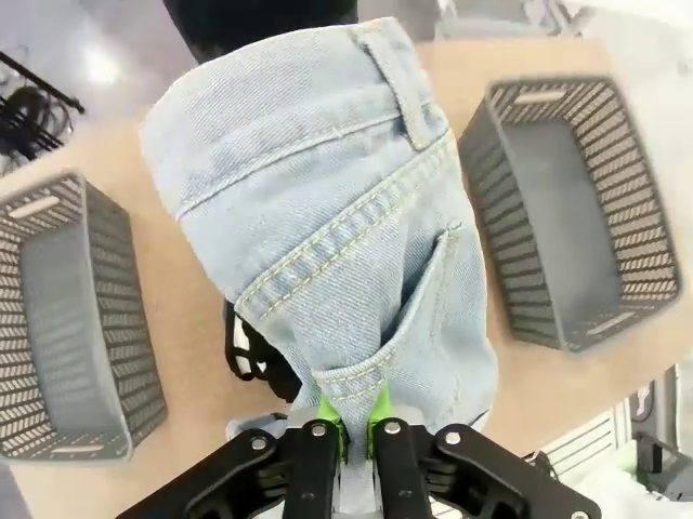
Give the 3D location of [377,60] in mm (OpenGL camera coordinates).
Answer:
(10, 58, -103)

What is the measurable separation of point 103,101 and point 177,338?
1.481m

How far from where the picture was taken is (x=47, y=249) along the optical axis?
1.424 ft

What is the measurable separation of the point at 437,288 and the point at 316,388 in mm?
53

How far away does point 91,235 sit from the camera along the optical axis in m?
0.333

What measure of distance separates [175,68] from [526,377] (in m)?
1.653

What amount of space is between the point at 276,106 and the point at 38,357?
0.550 metres

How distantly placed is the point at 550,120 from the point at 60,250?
72.1cm

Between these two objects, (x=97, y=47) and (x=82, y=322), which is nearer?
(x=82, y=322)

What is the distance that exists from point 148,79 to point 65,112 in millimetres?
431

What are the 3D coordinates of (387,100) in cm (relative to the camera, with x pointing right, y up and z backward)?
(1.3, 4.7, -10.7)

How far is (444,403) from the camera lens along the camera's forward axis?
0.483ft

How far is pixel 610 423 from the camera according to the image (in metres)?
0.602

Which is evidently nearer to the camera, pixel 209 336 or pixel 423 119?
pixel 423 119

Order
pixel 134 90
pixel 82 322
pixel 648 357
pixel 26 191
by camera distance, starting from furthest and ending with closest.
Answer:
pixel 134 90
pixel 648 357
pixel 82 322
pixel 26 191

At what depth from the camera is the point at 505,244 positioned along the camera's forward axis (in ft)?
1.383

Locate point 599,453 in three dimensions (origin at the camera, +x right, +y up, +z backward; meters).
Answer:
(0.507, -0.384, -0.591)

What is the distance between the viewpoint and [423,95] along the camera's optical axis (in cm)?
11.1

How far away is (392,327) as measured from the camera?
0.122 meters

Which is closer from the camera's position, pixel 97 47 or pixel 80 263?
pixel 80 263

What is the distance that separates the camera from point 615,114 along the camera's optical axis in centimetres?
40.1

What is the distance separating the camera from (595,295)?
472mm

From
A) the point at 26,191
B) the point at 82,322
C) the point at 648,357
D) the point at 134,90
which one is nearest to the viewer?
the point at 26,191
